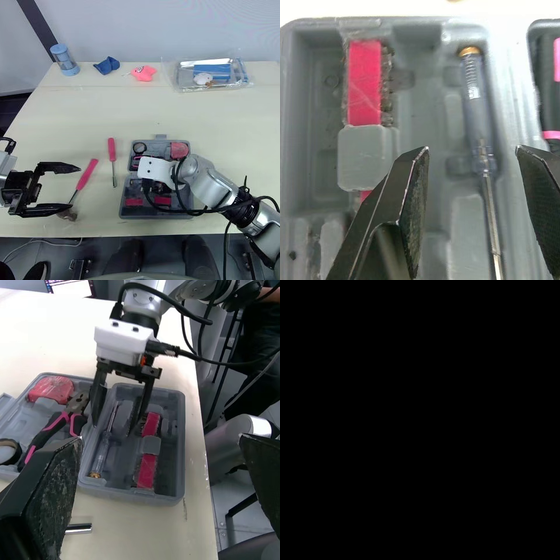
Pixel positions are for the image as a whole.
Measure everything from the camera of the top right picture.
1. Check whether the width of the red strip at 364,76 is under 35 mm.
Yes
2. Judging from the image, how far is the red strip at 364,76 from the grey screwdriver at 475,117?
64 mm
